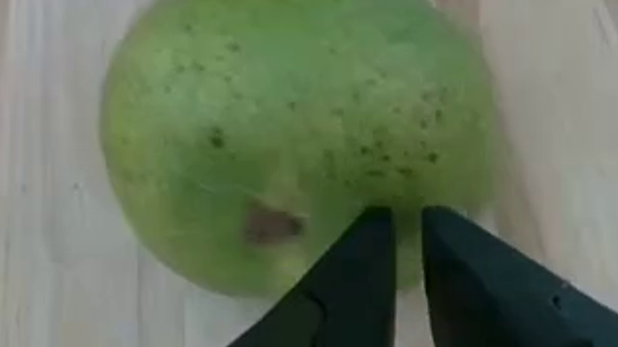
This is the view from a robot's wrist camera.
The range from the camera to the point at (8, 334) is 6.8 in.
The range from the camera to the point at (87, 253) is 7.0 in.
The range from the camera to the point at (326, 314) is 2.7 in.
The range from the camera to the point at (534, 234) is 6.2 in.
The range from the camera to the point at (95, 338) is 6.6 in.
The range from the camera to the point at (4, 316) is 6.9 in.
